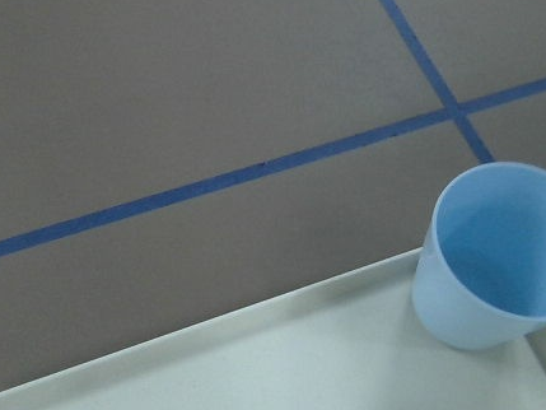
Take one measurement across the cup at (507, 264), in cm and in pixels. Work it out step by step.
Actual size ~ 7.3 cm
Opposite edges: (469, 169), (534, 328)
Size in pixels = sqrt((534 - 469)**2 + (328 - 169)**2) = 172 px
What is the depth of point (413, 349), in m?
0.314
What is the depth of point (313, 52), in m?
0.402
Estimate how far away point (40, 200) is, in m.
0.343
